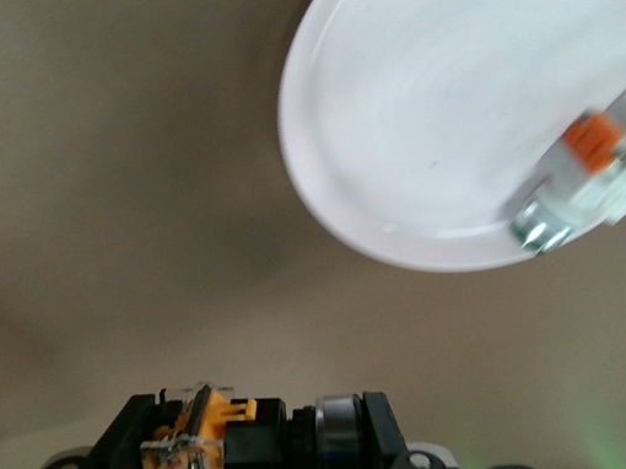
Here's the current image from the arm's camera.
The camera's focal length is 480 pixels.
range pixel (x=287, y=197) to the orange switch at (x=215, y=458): 16.0 cm
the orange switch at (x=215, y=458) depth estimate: 13.3 cm
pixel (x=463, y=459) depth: 45.9 cm
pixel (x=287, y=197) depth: 26.8 cm
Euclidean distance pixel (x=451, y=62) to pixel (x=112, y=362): 31.9 cm
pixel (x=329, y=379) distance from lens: 37.7 cm
